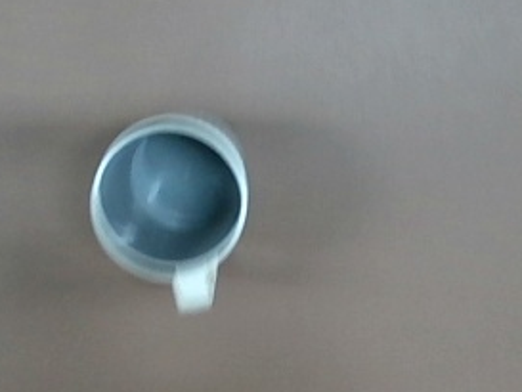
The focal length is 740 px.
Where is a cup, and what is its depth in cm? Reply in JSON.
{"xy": [171, 188], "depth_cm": 47.4}
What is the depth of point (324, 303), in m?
0.49
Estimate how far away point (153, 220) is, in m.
0.47
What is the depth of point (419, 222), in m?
0.49
